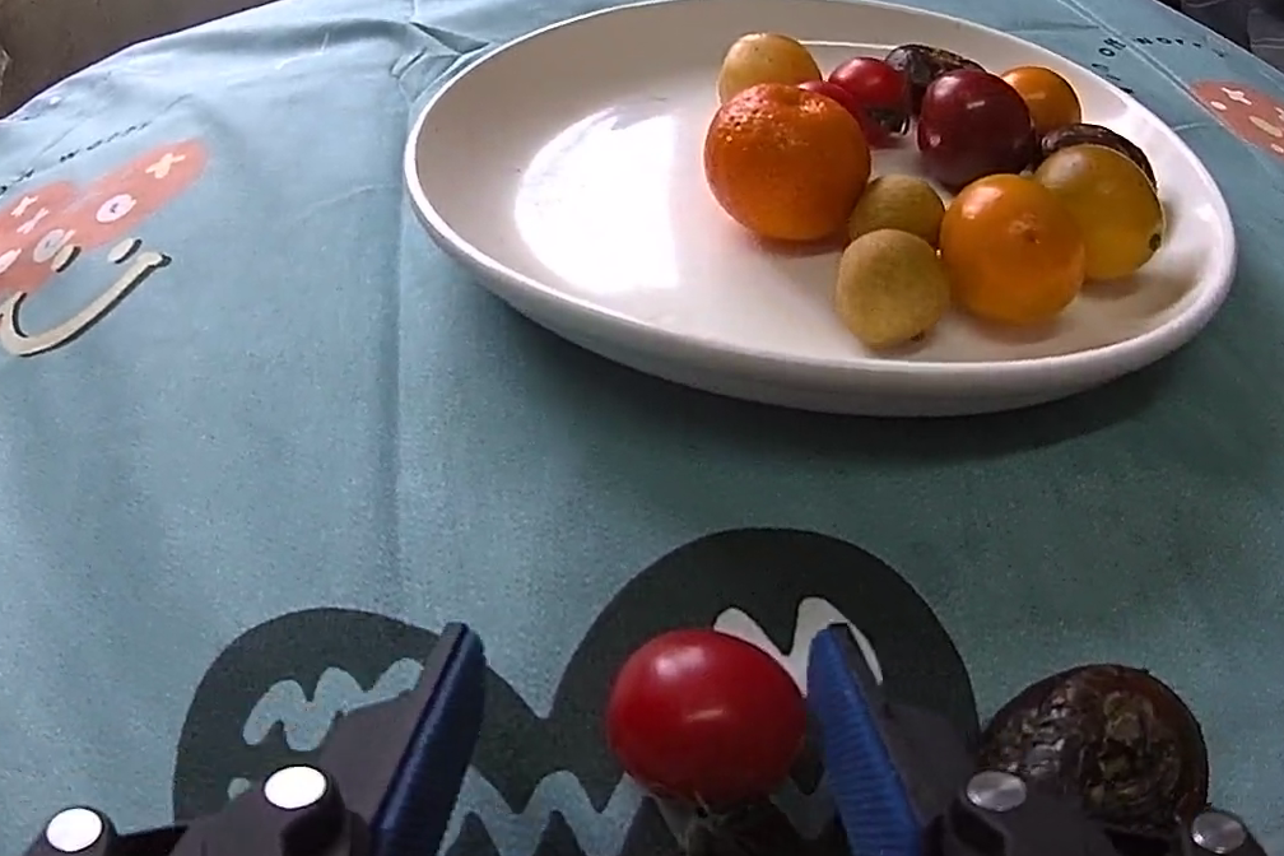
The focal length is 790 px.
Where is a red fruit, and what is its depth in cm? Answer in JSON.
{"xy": [703, 713], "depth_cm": 10.7}
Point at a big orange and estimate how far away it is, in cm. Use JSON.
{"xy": [787, 157], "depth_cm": 18.8}
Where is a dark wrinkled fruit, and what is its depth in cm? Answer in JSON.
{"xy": [1106, 736], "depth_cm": 10.2}
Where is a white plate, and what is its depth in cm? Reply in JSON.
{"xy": [554, 157], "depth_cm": 24.7}
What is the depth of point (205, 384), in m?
0.189
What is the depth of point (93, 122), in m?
0.369
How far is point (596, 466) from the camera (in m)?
0.167
